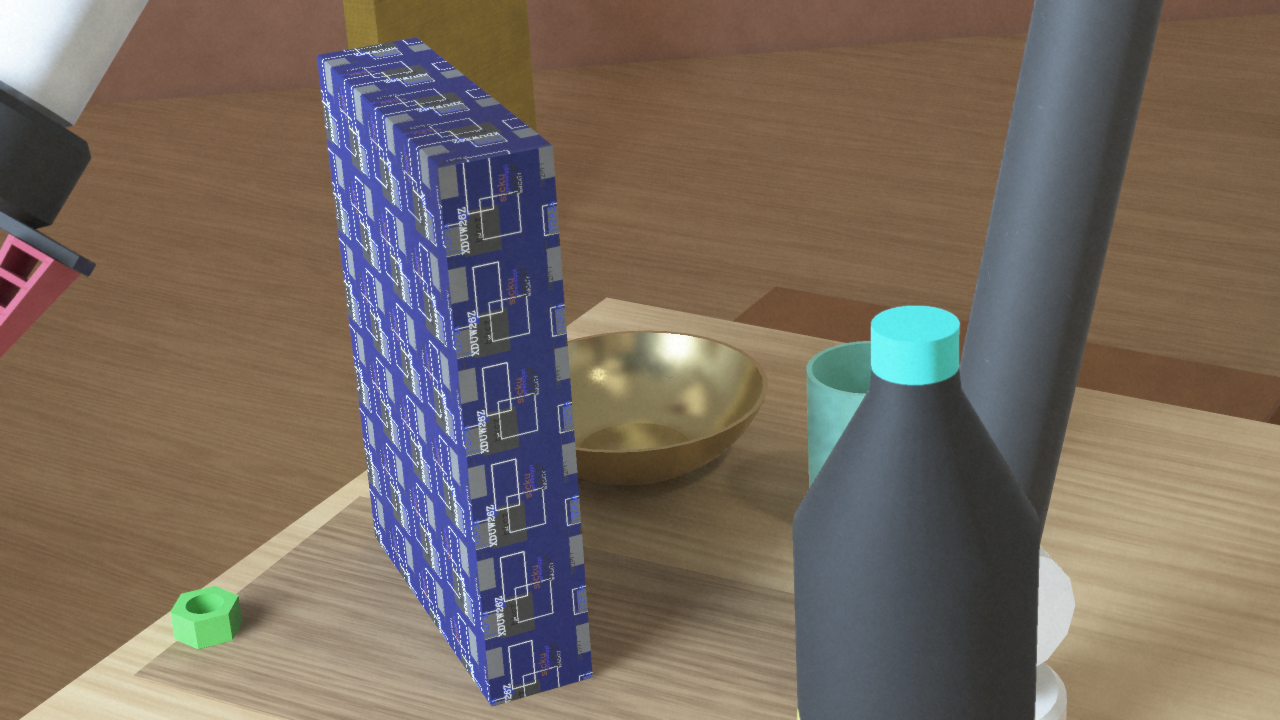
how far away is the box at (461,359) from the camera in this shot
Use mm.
Approx. 1031 mm.
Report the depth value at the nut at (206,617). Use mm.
Approx. 1173 mm.
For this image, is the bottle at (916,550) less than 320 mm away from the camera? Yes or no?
No.
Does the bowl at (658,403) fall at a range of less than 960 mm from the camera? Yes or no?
No.
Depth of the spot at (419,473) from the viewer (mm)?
Approx. 1144 mm.
